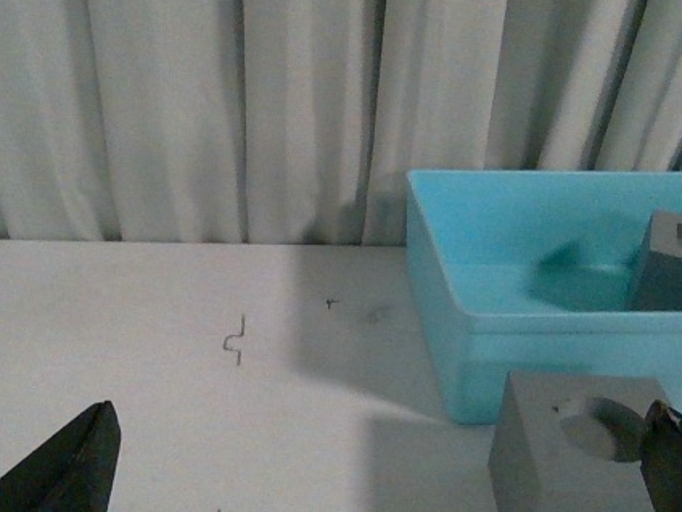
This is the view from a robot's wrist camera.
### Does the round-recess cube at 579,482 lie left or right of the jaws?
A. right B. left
A. right

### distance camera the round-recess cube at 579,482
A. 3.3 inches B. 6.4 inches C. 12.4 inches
C. 12.4 inches

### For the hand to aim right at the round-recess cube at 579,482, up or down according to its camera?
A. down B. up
A. down

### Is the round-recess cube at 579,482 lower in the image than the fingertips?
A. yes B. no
A. yes

